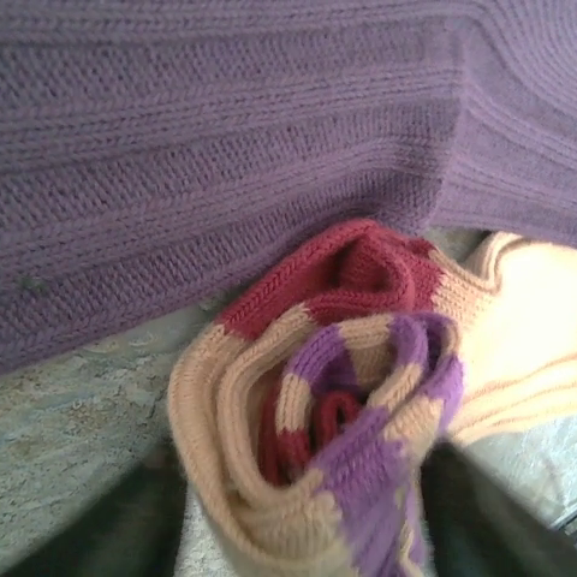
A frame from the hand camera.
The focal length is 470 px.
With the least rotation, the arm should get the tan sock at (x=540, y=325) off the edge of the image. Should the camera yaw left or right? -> left
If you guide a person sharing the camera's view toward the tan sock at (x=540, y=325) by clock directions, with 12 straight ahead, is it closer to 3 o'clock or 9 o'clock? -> 3 o'clock
